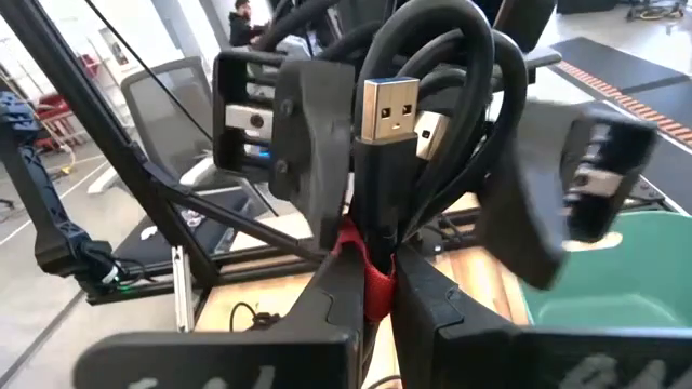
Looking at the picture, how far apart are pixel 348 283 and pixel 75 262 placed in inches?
29.15

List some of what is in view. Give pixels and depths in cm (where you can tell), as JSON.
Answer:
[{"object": "silver plug", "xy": [381, 108], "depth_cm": 8.1}, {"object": "coiled black USB-C cable", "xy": [434, 65]}]

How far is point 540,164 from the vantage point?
0.344 feet

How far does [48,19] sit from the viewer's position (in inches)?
15.90

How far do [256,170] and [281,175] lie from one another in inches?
0.96

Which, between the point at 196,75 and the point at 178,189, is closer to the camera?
the point at 178,189

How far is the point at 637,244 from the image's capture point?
0.39m

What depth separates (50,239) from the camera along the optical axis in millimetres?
589

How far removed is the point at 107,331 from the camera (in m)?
1.87

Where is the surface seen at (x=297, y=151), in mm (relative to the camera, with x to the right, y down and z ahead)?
(-17, -17, 131)

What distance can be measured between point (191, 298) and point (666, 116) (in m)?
3.05

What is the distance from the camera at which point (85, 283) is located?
2.211ft

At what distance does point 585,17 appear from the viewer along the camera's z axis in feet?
14.25

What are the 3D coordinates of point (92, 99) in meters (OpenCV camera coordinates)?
(-0.323, -0.124, 0.444)

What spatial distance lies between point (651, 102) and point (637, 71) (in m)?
0.58

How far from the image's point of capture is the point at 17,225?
137.11 inches

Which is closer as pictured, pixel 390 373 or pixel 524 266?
pixel 524 266

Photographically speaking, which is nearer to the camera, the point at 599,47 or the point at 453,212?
the point at 453,212
